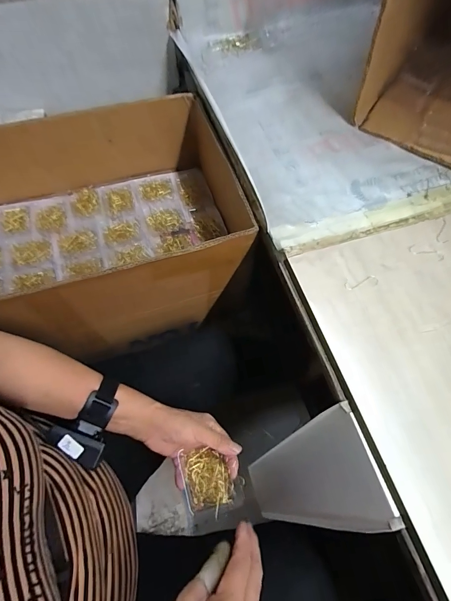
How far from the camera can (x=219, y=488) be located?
0.422 meters

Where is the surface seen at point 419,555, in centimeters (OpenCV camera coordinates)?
(17.2, 22.6, 29.6)

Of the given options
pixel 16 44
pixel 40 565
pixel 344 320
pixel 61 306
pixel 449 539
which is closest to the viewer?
pixel 40 565

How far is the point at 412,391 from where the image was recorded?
1.170ft

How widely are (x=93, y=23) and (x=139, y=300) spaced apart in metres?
0.473

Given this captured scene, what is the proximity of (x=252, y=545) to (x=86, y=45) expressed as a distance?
30.76 inches

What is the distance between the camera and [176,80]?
26.89 inches

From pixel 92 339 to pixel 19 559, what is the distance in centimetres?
39.0

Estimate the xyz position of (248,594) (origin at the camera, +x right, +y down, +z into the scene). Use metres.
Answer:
(0.020, 0.255, 0.289)

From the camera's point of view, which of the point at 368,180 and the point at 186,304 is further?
the point at 186,304

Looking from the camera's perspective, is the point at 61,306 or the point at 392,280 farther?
the point at 61,306

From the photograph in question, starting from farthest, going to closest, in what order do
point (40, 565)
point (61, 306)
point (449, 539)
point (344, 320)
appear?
point (61, 306) → point (344, 320) → point (449, 539) → point (40, 565)

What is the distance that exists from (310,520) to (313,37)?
840 millimetres

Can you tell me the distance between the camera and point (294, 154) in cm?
49.3

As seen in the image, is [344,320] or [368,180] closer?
[344,320]

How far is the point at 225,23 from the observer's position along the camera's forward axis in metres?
0.617

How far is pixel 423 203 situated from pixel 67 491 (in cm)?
57.5

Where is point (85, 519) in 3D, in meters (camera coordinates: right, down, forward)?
(-0.151, 0.235, 0.359)

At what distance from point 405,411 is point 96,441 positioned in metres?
0.354

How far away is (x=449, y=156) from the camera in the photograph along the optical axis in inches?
19.44

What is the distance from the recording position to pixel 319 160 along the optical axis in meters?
0.489

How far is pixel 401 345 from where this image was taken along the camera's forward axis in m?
0.375

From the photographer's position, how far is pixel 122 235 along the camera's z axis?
629 mm
